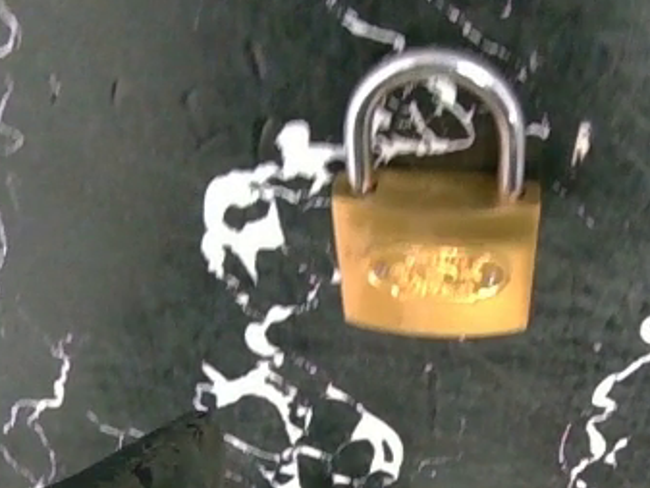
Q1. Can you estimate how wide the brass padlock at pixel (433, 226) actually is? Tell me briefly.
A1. roughly 37 millimetres

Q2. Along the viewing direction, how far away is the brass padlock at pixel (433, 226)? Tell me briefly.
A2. 146 millimetres from the camera.

